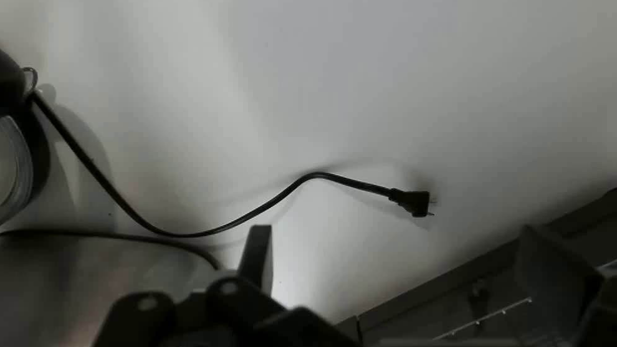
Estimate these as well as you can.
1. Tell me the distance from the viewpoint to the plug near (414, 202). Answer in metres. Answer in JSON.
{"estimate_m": 0.416}
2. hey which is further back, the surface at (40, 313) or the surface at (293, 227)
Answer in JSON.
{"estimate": "surface at (293, 227)"}
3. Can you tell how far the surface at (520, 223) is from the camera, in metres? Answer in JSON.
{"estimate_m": 0.433}
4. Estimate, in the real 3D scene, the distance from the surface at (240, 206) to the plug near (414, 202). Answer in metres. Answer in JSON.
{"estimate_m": 0.166}
